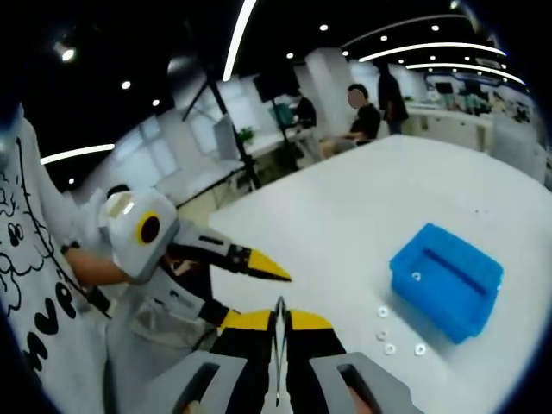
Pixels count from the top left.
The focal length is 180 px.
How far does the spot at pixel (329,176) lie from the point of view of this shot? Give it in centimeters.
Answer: Roughly 64.1 cm
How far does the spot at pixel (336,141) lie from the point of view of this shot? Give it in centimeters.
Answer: Roughly 187.1 cm
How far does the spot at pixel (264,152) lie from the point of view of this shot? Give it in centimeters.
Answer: Roughly 205.8 cm
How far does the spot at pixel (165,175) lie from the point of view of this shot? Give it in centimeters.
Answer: Roughly 384.9 cm
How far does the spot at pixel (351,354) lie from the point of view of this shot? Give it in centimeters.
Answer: Roughly 5.4 cm
